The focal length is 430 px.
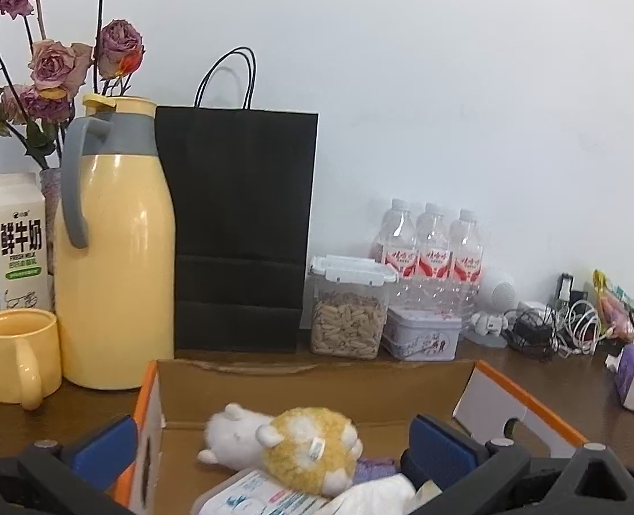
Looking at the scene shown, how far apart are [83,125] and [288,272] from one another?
327 millimetres

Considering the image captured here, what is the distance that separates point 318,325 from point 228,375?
0.237 m

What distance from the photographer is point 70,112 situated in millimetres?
437

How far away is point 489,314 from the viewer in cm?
72.9

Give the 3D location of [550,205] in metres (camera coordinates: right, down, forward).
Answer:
(0.472, -0.117, 0.770)

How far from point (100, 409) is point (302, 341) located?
33.0 centimetres

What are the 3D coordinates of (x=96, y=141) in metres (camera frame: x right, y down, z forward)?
(-0.221, -0.126, 0.387)

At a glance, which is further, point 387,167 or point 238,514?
point 387,167

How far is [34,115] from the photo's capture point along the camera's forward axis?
407 mm

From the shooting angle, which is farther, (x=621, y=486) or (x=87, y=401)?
(x=87, y=401)

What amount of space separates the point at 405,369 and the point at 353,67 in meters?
0.491

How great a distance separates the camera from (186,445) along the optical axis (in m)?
0.333

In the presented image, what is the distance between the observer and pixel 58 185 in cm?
47.3

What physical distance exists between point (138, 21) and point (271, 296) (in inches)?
19.39

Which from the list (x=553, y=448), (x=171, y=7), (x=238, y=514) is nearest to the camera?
(x=238, y=514)

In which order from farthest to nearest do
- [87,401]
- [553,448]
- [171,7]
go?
[171,7]
[87,401]
[553,448]

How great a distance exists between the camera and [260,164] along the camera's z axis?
0.549 metres

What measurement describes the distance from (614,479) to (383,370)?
0.335 meters

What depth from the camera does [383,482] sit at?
0.805 feet

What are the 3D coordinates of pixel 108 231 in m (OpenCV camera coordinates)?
(-0.203, -0.030, 0.385)

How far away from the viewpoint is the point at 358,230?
70.3cm

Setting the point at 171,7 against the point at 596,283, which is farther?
the point at 596,283

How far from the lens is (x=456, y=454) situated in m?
0.105
